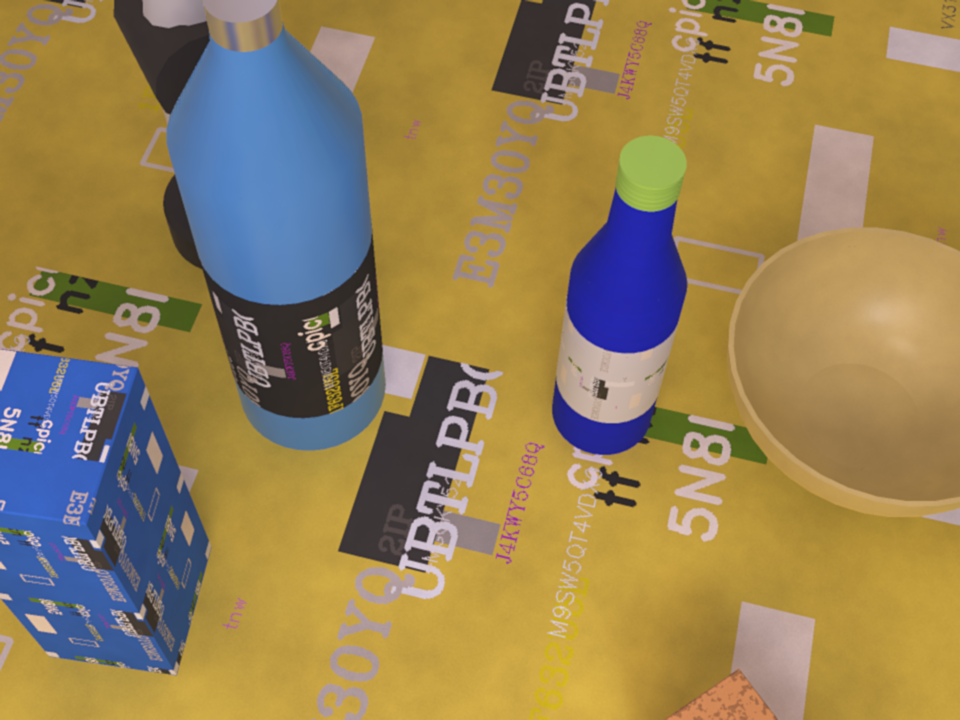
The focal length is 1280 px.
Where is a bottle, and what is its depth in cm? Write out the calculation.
Pixel: (623, 306)
Endpoints: (569, 279), (681, 310)
Size in pixels = sqrt((681 - 569)^2 + (310 - 279)^2) = 116 px
Real size: about 5.9 cm
Depth = focal length * real size / size in pixels = 1280 * 5.9 / 116 = 65.1 cm
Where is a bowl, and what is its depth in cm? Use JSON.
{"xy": [855, 368], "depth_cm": 78.5}
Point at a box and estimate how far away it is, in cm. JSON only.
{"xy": [94, 515], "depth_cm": 52.1}
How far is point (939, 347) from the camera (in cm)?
77.6
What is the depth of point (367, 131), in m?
0.881
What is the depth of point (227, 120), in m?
0.536
